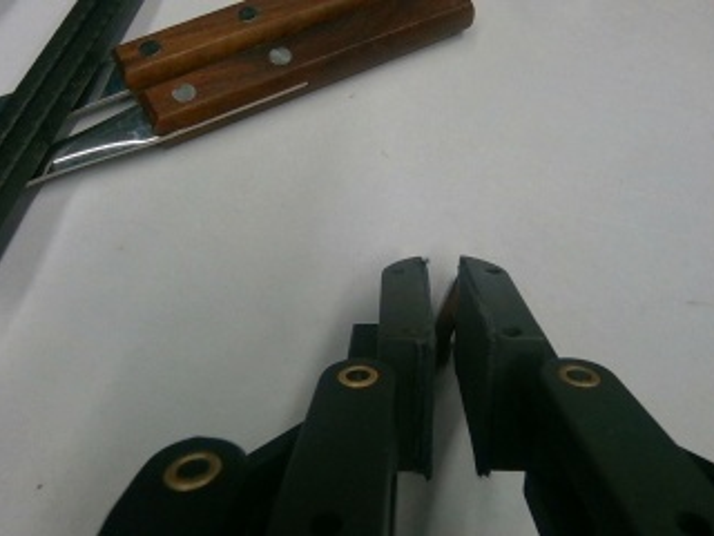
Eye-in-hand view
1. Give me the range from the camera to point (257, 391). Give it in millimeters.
Somewhere near 94 mm.
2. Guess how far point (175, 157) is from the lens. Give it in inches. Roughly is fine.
Its depth is about 5 in.
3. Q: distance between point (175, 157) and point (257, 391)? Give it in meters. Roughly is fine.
Somewhere around 0.07 m.
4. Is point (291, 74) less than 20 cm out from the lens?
Yes.
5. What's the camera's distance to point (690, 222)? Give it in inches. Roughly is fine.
It's 5 in away.
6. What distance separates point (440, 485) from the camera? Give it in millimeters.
Roughly 101 mm.
